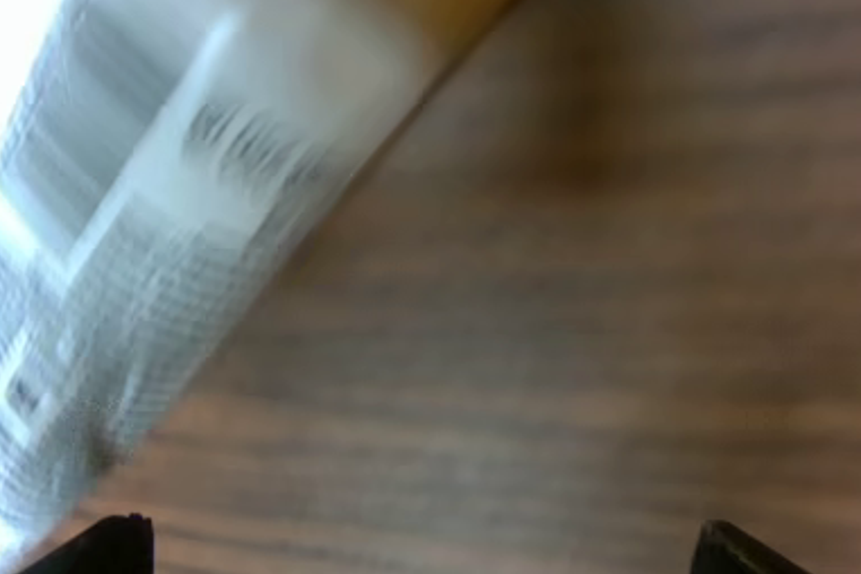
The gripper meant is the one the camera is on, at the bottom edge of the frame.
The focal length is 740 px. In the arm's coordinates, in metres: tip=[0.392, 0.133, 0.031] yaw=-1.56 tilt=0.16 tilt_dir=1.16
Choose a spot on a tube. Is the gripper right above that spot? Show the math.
Tube: pixel (87, 227)
Going straight down, the gripper lands at: (447, 413)
Gap right in the picture ~ -0.034 m
Gap up in the picture ~ 0.045 m
Picture right, in the arm's axes = (cos(yaw), sin(yaw)) = (cos(-1.56), sin(-1.56)) = (0.011, -1.000)
Picture up, in the arm's axes = (-sin(yaw), cos(yaw)) = (1.000, 0.011)
Move = gap right * picture right + gap up * picture up = -0.034 * (0.011, -1.000) + 0.045 * (1.000, 0.011) = (0.045, 0.034) m
Goal = tip + move = (0.392, 0.133) + (0.045, 0.034) = (0.437, 0.167) m
Length of the move = sqrt(0.045**2 + 0.034**2) = 0.056 m
Lined up (within 0.02 m)? 0.056 >= 0.02, so no
